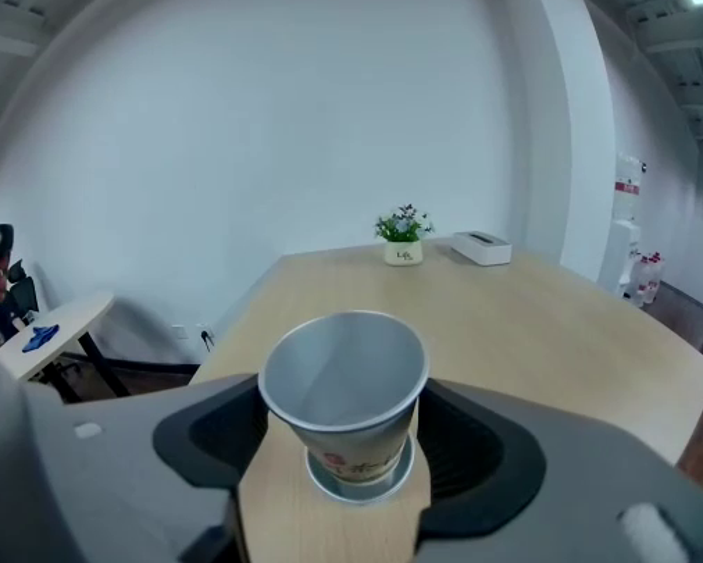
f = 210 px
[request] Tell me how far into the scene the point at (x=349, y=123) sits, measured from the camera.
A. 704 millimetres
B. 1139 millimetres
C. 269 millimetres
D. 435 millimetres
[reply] A. 704 millimetres
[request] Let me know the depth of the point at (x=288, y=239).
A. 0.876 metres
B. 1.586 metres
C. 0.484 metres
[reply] A. 0.876 metres
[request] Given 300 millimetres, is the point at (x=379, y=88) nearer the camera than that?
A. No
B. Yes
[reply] A. No
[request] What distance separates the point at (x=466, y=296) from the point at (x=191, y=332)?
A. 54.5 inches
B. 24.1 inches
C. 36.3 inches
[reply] A. 54.5 inches
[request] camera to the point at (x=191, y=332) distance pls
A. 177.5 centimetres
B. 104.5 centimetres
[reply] B. 104.5 centimetres
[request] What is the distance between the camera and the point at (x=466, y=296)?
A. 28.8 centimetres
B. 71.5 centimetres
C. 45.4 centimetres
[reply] C. 45.4 centimetres
